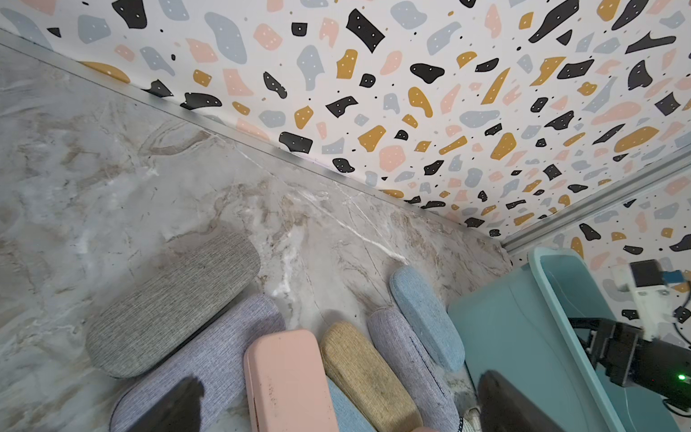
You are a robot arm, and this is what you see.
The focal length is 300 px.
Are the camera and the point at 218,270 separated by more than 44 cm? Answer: no
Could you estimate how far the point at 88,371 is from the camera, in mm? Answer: approximately 230 mm
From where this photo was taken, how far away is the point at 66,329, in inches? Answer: approximately 9.2 in
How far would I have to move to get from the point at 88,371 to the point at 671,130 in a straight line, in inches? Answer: approximately 35.1 in
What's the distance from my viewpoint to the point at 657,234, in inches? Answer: approximately 24.6 in
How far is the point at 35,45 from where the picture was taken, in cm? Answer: approximately 32.5 cm
